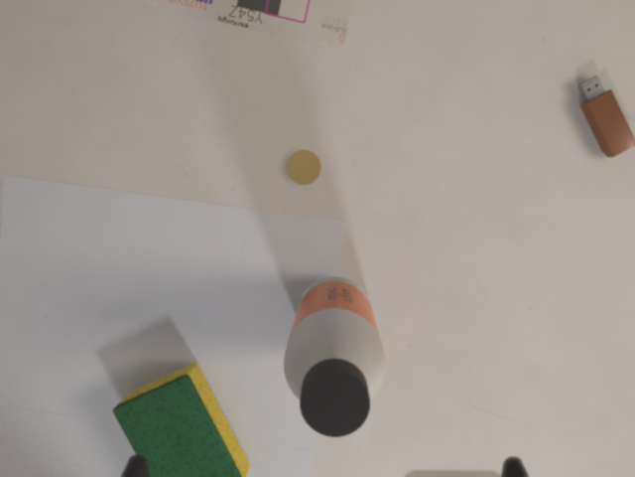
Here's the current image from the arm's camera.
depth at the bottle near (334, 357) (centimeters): 22.0
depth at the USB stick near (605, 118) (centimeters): 31.1
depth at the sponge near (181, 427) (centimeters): 32.8
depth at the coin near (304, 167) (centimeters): 32.9
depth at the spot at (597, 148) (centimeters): 32.3
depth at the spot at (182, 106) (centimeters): 32.8
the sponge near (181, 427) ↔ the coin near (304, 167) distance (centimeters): 19.5
